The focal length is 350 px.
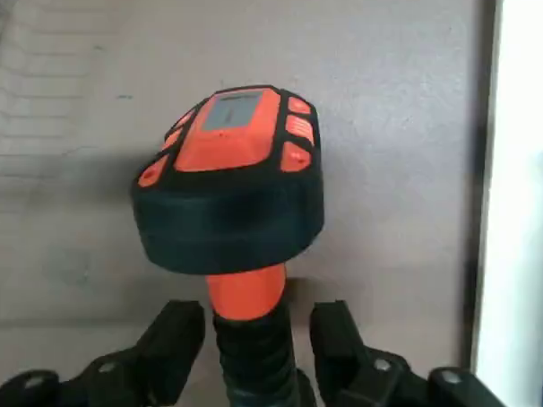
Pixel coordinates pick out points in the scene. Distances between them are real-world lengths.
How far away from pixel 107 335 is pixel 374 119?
0.207m

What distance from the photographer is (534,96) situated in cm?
17.7

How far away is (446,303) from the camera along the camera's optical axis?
199mm

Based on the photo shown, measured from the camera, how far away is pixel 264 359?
0.116m

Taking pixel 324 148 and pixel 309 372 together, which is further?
pixel 309 372

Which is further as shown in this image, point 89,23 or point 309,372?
point 309,372

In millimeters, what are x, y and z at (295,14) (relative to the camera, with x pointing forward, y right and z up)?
(179, 12, 98)

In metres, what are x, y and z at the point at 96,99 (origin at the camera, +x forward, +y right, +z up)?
(0.194, -0.097, 0.058)

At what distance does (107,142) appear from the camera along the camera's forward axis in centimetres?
19.8

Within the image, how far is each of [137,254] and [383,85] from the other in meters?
0.169

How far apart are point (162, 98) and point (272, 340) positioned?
0.142 metres

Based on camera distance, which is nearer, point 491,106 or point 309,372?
point 491,106

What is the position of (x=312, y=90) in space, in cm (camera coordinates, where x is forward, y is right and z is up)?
(18.5, 2.2, 6.0)

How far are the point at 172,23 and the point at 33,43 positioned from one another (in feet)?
0.257

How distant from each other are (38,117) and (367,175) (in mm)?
189

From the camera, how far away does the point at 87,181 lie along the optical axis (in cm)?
20.2

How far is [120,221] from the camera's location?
0.205 meters

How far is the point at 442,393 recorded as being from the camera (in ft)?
0.281

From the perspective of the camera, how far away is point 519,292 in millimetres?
194

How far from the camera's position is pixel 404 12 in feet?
0.575

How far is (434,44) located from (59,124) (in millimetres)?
209
